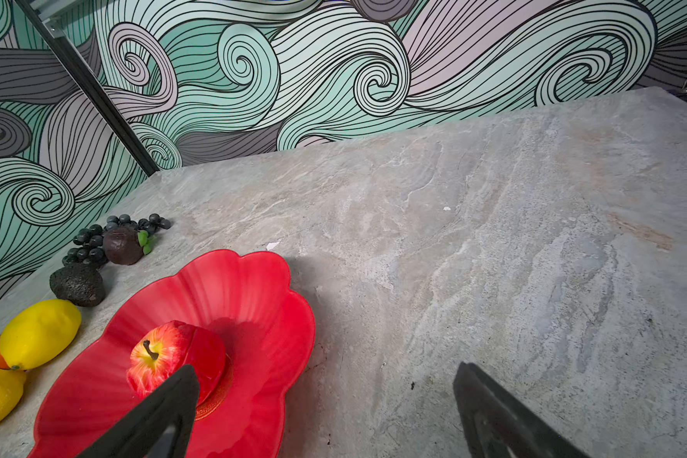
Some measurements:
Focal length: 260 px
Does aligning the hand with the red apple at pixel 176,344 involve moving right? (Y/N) N
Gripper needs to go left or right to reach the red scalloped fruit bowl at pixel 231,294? left
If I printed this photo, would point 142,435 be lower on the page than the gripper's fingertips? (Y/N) Y
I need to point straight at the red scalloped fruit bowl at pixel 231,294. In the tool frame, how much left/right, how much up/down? left 4.3 inches / down 4.6 inches
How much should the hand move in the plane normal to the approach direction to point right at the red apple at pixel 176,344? left 4.8 inches / down 3.6 inches
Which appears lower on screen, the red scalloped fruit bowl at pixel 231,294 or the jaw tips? the jaw tips
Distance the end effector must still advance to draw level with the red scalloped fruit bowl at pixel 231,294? 7.2 inches
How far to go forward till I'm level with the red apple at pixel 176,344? 3.7 inches
